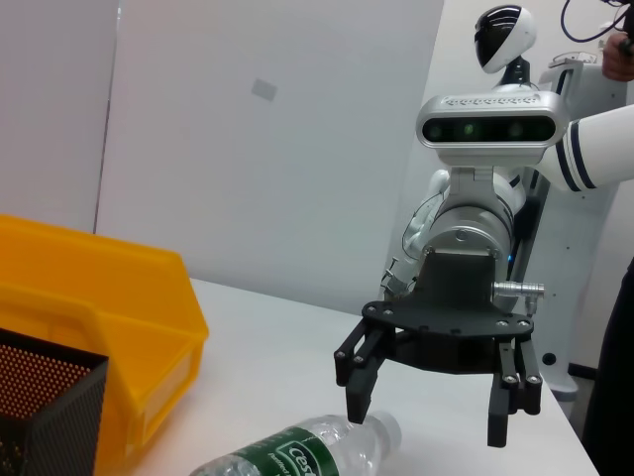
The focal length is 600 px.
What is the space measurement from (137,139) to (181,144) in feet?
0.194

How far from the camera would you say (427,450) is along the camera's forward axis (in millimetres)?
500

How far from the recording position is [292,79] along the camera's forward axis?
2.567 ft

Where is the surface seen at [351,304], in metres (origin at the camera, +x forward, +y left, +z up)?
(0.830, -0.056, -0.089)

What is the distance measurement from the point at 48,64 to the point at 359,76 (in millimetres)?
366

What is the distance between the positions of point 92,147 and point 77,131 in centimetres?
4.3

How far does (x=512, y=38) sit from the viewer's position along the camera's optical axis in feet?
6.442

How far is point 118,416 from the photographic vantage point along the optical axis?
357 millimetres

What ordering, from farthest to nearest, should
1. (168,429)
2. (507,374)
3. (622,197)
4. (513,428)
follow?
1. (622,197)
2. (513,428)
3. (168,429)
4. (507,374)

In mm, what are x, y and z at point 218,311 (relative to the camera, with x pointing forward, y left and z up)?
(712, 108, -84)

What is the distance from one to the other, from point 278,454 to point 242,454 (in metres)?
0.021

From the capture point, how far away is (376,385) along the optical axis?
1.967 feet

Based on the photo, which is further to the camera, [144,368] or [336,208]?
[336,208]

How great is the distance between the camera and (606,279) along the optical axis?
2.620 m

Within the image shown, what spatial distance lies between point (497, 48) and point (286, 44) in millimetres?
1439

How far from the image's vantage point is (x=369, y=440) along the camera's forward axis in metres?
0.405

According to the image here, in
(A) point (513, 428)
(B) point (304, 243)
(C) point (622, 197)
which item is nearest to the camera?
(A) point (513, 428)

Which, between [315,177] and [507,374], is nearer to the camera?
[507,374]

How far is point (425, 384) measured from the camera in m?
0.623

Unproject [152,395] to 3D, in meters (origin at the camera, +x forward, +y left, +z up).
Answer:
(0.386, 0.100, -0.098)

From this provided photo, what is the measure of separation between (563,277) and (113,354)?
1.872 m

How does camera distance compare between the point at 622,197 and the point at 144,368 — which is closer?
the point at 144,368

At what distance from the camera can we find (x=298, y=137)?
79.5 cm
